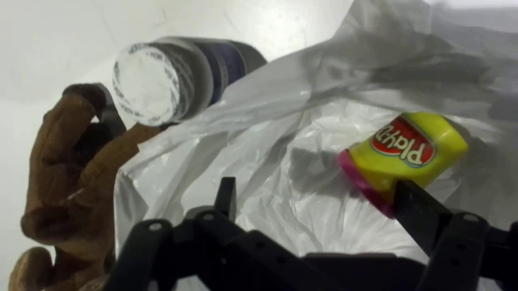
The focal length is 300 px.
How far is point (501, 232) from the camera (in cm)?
11.4
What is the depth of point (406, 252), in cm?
20.8
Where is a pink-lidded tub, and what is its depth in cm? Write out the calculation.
Location: (441, 141)
Endpoints: (383, 127), (431, 182)
Span in the image = sqrt((431 - 383)^2 + (182 - 127)^2) = 73 px
Physical span ≈ 3.7 cm
Depth = focal length * physical span / span in the image = 300 * 3.7 / 73 = 15.2 cm
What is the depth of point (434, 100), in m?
0.168
